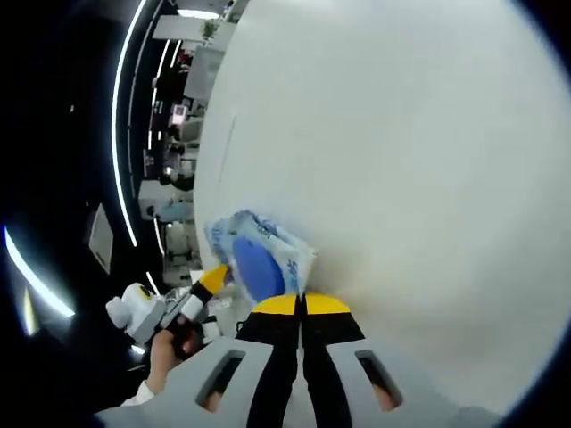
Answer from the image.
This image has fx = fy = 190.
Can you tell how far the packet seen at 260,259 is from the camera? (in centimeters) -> 15.3 centimeters
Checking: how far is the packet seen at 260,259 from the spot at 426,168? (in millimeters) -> 137 millimeters
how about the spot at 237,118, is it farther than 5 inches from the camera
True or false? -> true
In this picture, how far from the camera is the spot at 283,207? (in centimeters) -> 17.8 centimeters
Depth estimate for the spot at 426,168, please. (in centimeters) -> 7.3 centimeters
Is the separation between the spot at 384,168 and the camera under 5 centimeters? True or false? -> false
